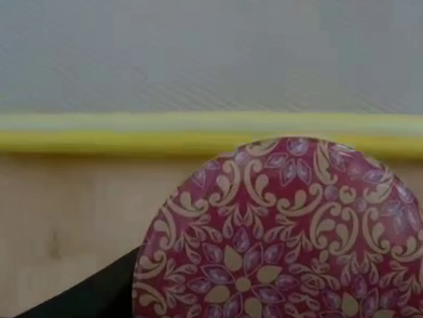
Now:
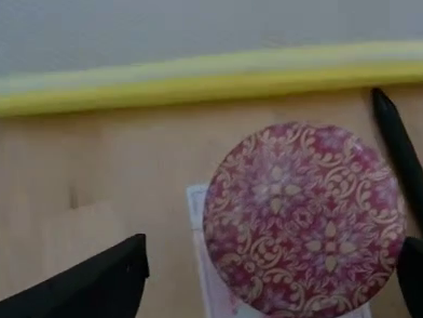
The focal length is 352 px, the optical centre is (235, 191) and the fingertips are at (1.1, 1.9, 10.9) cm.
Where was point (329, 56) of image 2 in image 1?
[328, 125]
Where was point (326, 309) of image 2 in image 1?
out of view
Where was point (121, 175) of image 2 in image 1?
[107, 228]
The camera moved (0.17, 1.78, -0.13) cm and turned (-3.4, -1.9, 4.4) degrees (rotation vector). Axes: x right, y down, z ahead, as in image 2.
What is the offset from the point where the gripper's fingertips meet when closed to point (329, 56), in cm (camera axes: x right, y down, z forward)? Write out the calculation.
Same point in image 1: (328, 125)
Lens distortion: small
With the camera's turn undone = (328, 125) rotated by (3.4, 1.9, -4.4) degrees = (336, 95)
Disparity in y = 95 - 56 = 39 px
Pixels from centre = 95 - 191 = -96 px
Depth = (focal length · move down - pixels from centre · move ahead) / disparity = (352 · 1.78 - (-96) · (-0.13)) / 39 = (626.56 - 12.48) / 39 = 614.08 / 39 = 15.7 cm
Right of the camera = (x - centre x) · depth / focal length = (329 - 235) · 15.7 / 352 = 4.2 cm
Down from the camera = (y - centre y) · depth / focal length = (56 - 191) · 15.7 / 352 = -6.0 cm
Offset = (right, down, depth) - fingertips = (4.2, -6.0, 15.7) - (1.1, 1.9, 10.9) = (3.1, -7.9, 4.8) cm
If I closed now, would that point be between the fingertips? no
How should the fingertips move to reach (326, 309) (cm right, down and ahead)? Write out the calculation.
Same point in image 1: out of view, so can't triangulate
Estimated depth ≈ 9.3 cm
Right of the camera = (x - centre x) · depth / focal length = (326 - 235) · 9.3 / 352 = 2.4 cm
Down from the camera = (y - centre y) · depth / focal length = (309 - 191) · 9.3 / 352 = 3.1 cm
Offset = (right, down, depth) - fingertips = (2.4, 3.1, 9.3) - (1.1, 1.9, 10.9) = (1.3, 1.2, -1.6) cm
If I closed now, would that point be between the fingertips? yes
